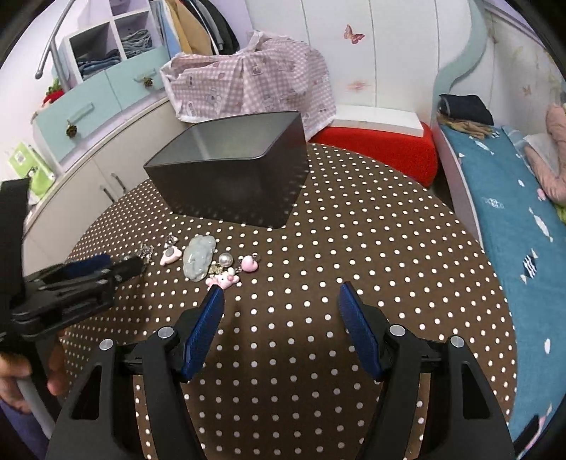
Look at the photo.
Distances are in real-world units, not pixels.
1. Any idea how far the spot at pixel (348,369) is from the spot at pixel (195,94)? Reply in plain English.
That's roughly 1.017 meters.
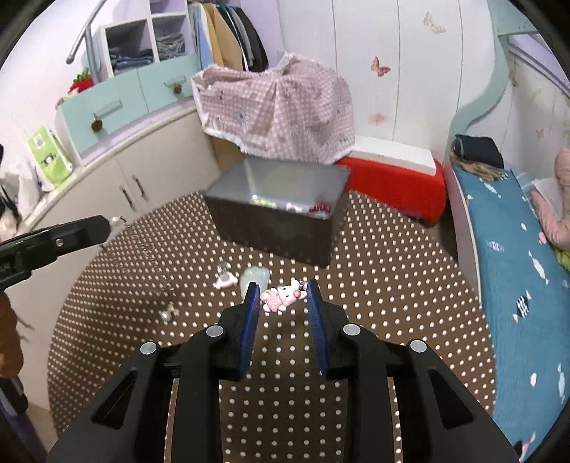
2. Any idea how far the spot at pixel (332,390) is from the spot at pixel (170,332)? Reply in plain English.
That's roughly 0.161 meters.
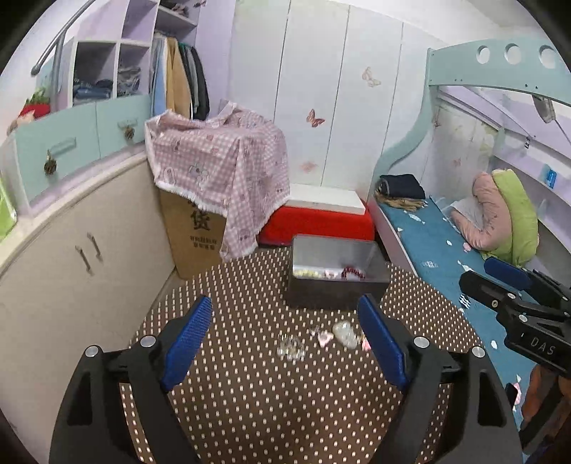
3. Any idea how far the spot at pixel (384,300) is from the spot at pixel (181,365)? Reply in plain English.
That's roughly 0.344 meters.
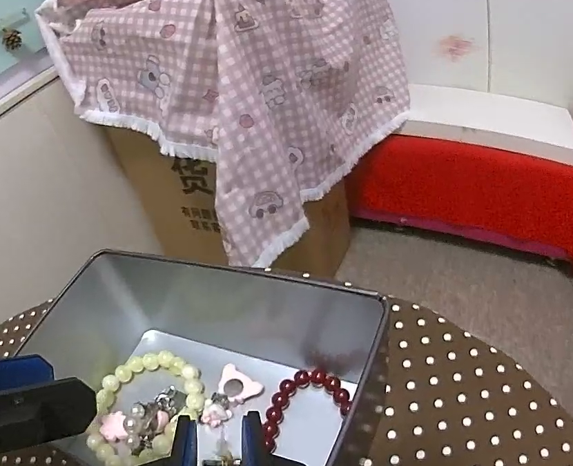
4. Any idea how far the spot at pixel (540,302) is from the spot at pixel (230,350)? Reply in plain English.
That's roughly 1.137 meters.
